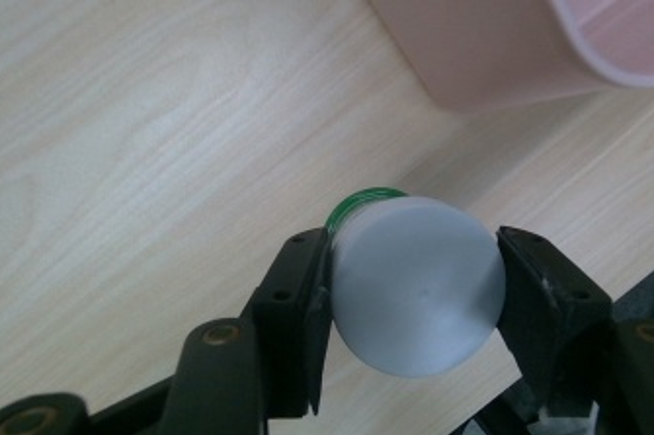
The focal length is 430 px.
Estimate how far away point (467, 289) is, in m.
0.095
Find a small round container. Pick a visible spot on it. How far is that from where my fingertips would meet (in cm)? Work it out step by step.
Where the fingertips would meet: pixel (409, 262), depth ≈ 11.4 cm
Small round container: pixel (414, 285), depth ≈ 9.3 cm
Ahead = object depth - fingertip depth = 9.3 - 11.4 = -2.1 cm
Right of the fingertips ≈ 0.0 cm
Down from the fingertips ≈ 0.4 cm
Distance = √(ahead² + right² + down²) = √((-2.1)² + 0.0² + 0.4²) = 2.1 cm
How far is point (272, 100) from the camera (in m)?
0.207
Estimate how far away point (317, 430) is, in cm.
24.9
